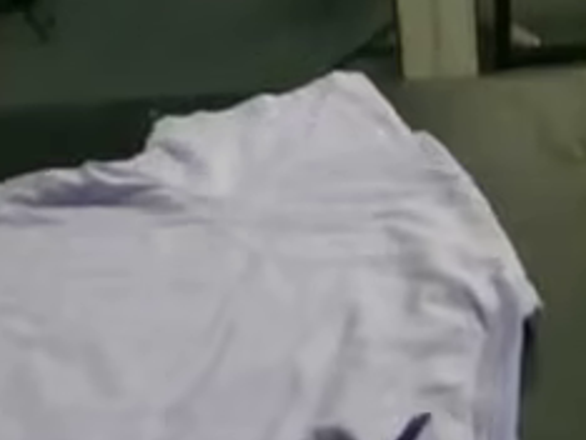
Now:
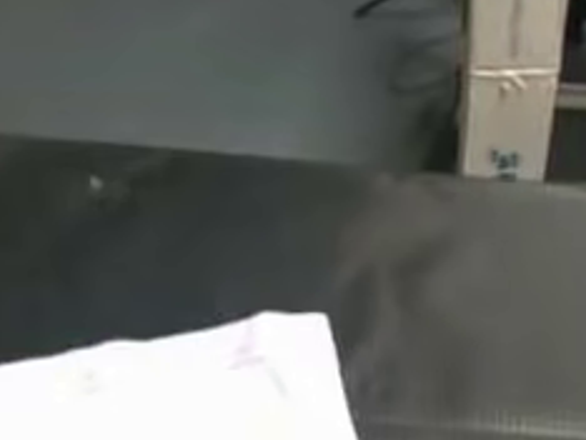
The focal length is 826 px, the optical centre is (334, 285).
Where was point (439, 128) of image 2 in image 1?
hidden
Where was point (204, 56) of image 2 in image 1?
hidden
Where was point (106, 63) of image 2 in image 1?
hidden
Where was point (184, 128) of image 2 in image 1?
hidden
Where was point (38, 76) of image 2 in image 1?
hidden
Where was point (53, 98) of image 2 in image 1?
hidden
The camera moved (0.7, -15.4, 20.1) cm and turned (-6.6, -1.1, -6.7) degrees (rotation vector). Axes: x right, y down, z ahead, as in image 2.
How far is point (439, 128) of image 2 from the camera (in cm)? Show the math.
Same point in image 1: hidden, so can't triangulate
Estimated depth ≈ 179.1 cm
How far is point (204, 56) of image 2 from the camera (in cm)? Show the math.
Same point in image 1: hidden, so can't triangulate
Estimated depth ≈ 209.2 cm
